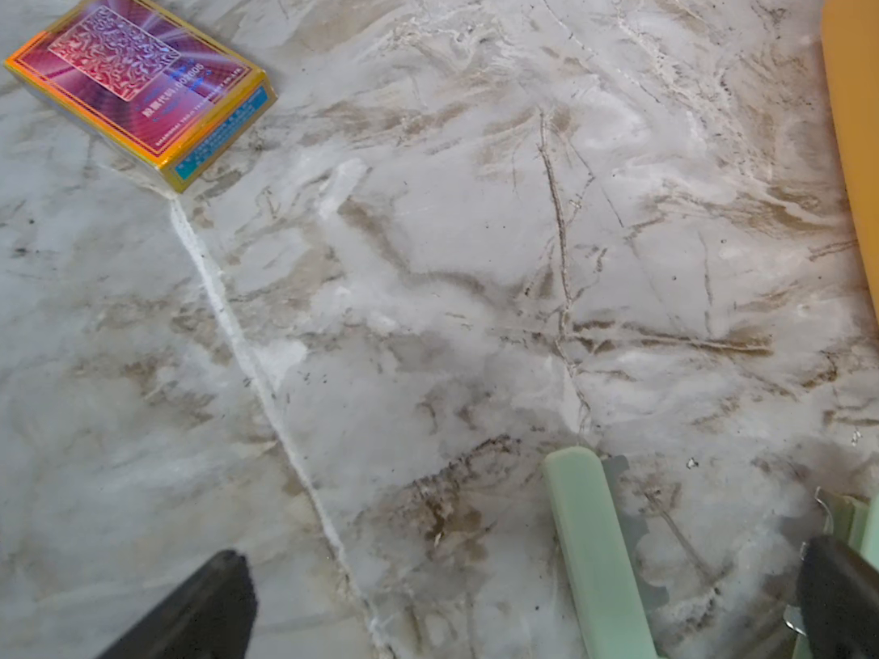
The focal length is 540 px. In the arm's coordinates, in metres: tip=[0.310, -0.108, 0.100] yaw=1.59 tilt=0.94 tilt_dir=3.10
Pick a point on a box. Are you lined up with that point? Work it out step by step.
Box: at (133, 73)
Where the gripper would land if lowered straight down: (490, 566)
Gap right in the image ≈ -0.153 m
Gap up in the image ≈ 0.171 m
Image right, in the arm's axes = (cos(yaw), sin(yaw)) = (cos(1.59), sin(1.59)) = (-0.019, 1.000)
Image up, in the arm's axes = (-sin(yaw), cos(yaw)) = (-1.000, -0.019)
Move = gap right · image right + gap up · image up = -0.153 · (-0.019, 1.000) + 0.171 · (-1.000, -0.019) = (-0.168, -0.156) m
Goal = tip + move = (0.310, -0.108) + (-0.168, -0.156) = (0.142, -0.264) m
Distance to move = √((-0.168)² + (-0.156)²) = 0.229 m
Lined up (within 0.02 m)? 0.229 ≥ 0.02, so no
